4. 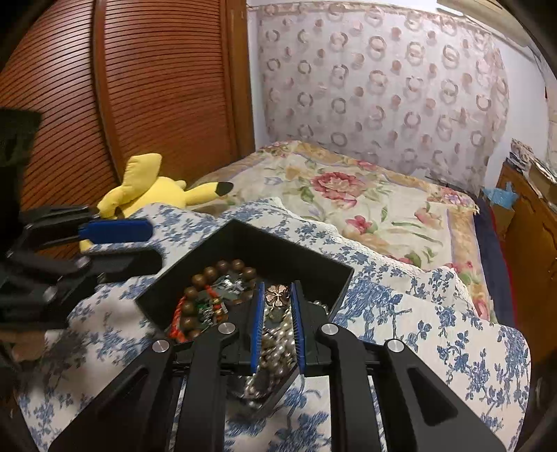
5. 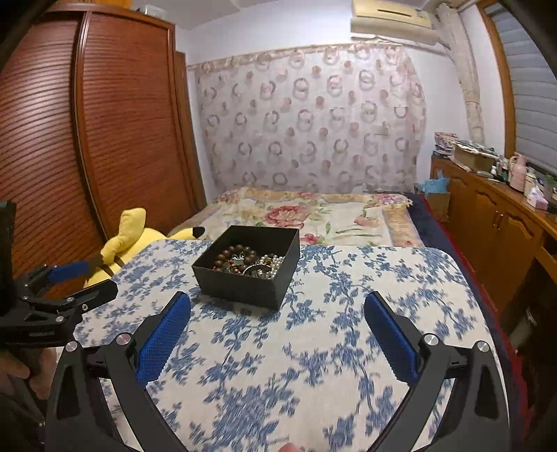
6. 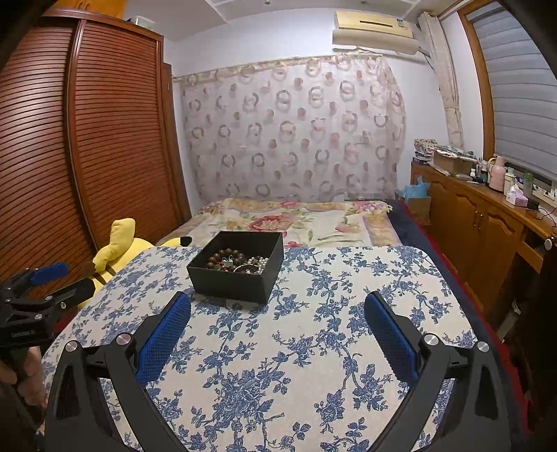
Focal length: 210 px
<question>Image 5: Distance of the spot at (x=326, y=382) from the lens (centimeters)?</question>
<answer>17.8 centimeters.</answer>
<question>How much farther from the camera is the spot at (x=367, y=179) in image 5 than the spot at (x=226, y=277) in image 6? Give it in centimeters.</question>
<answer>167.5 centimeters.</answer>
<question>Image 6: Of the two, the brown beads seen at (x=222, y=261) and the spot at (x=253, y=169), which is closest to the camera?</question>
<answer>The brown beads seen at (x=222, y=261).</answer>
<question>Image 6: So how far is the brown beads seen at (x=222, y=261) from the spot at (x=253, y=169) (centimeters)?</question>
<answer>192.3 centimeters.</answer>
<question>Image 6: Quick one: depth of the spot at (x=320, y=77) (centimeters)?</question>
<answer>164.3 centimeters.</answer>
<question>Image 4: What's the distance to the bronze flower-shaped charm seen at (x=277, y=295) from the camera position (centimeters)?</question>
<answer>19.7 centimeters.</answer>
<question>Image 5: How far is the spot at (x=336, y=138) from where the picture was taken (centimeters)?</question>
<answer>186.1 centimeters.</answer>
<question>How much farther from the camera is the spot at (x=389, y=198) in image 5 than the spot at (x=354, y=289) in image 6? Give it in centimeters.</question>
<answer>95.0 centimeters.</answer>
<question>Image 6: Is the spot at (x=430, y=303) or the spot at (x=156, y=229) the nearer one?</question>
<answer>The spot at (x=430, y=303).</answer>
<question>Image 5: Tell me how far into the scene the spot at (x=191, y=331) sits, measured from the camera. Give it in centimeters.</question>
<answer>25.2 centimeters.</answer>
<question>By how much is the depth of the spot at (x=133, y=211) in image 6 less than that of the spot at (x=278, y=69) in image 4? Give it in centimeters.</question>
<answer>62.2 centimeters.</answer>
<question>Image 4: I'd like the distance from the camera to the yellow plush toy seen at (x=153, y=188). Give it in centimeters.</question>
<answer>56.0 centimeters.</answer>
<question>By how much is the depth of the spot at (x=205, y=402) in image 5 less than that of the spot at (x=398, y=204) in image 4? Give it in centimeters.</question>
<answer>66.7 centimeters.</answer>
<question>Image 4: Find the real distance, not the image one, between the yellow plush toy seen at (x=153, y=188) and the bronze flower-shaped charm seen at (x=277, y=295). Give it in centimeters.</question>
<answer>55.7 centimeters.</answer>
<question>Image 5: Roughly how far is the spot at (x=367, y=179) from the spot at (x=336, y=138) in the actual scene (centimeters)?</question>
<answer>51.3 centimeters.</answer>
